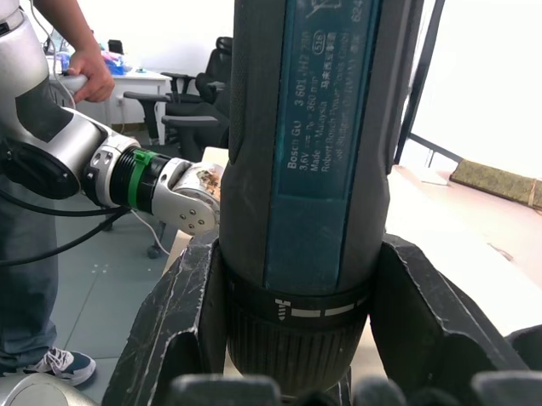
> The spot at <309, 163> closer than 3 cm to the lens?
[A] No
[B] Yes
A
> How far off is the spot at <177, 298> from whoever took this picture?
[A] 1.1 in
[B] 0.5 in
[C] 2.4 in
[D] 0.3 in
C
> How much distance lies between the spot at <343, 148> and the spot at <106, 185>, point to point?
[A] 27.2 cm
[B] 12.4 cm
A
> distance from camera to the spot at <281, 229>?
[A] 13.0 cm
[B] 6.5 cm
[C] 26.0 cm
B
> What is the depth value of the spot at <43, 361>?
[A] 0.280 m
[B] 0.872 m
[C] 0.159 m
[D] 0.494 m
B
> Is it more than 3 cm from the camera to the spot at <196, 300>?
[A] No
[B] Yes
B
